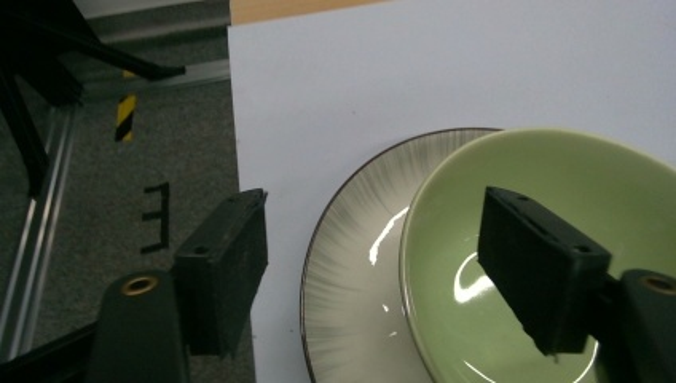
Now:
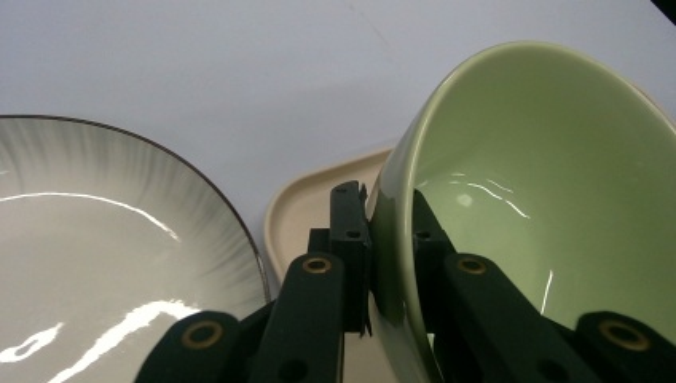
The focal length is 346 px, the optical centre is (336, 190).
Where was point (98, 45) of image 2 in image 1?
[466, 76]
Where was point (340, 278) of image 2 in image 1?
on the gripper
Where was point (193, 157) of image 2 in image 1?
hidden
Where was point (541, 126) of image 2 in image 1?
out of view
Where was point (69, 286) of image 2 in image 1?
hidden
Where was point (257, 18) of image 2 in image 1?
[585, 46]
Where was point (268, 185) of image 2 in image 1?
hidden
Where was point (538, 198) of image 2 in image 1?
out of view
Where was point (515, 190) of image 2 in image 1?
out of view
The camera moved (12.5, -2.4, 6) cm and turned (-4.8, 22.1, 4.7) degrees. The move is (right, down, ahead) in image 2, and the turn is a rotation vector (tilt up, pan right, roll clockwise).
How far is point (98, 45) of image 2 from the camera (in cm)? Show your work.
Match in image 1: (466, 76)
Lens distortion: small
Corrected for the turn = (466, 76) rotated by (4.8, -22.1, -4.7) degrees = (318, 46)
Disparity in x = 318 - 98 = 220 px
Pixels from centre = 318 - 336 = -18 px
Depth = (focal length × move right - pixels from centre × move ahead) / disparity = (346 × 12.5 - (-18) × 6) / 220 = (4325 - (-108)) / 220 = 4433 / 220 = 20.1 cm
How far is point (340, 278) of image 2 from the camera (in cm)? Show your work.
Match in image 1: it moves with the camera, so can't triangulate
Depth ≈ 6.7 cm
